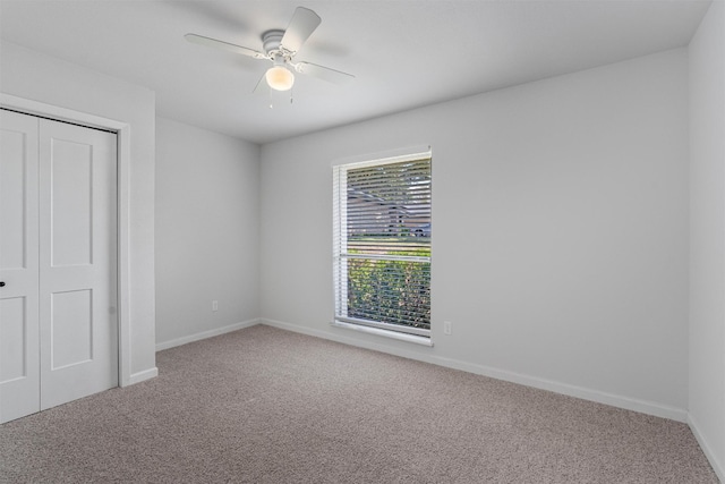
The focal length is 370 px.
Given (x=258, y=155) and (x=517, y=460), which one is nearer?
(x=517, y=460)

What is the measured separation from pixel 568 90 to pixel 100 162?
3775 millimetres

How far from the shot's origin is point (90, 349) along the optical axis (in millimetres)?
2936

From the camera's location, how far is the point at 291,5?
2.06 metres

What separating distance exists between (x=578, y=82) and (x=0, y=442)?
462cm

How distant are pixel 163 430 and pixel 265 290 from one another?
2810 millimetres

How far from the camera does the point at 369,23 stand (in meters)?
2.23

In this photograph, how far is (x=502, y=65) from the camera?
2775 mm

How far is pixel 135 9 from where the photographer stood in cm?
211

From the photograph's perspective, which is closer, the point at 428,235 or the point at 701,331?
the point at 701,331

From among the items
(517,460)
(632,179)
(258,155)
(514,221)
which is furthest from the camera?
(258,155)

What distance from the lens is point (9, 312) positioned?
2.53 m

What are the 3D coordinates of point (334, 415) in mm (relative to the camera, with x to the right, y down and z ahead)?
(-196, 1222, 2607)

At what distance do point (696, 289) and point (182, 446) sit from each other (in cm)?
332

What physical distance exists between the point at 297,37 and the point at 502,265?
2.40m

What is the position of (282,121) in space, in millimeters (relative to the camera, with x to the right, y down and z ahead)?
(-893, -1343, 4137)

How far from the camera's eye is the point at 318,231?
15.0ft

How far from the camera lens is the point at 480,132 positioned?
3342 mm

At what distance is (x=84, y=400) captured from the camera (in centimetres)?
282

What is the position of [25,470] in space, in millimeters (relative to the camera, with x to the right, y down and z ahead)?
(-1800, 1222, 1976)

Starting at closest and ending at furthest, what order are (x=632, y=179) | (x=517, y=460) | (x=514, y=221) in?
(x=517, y=460) → (x=632, y=179) → (x=514, y=221)

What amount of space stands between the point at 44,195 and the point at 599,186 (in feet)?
13.4

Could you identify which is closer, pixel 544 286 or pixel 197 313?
pixel 544 286
